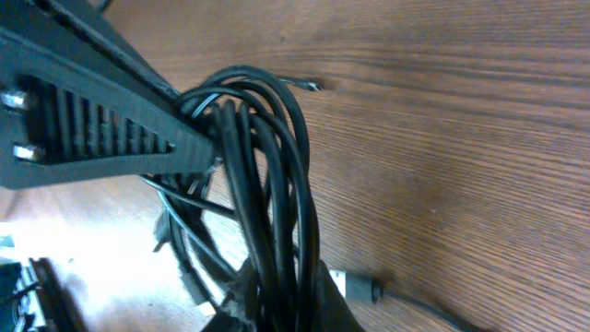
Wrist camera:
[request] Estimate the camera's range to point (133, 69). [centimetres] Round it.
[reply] 11
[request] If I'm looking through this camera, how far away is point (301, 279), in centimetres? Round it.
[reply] 8
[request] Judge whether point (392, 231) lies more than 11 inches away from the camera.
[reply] nope
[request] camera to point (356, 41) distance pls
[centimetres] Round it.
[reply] 21
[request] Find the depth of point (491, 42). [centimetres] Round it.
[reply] 16
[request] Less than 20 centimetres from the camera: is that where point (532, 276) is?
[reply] yep
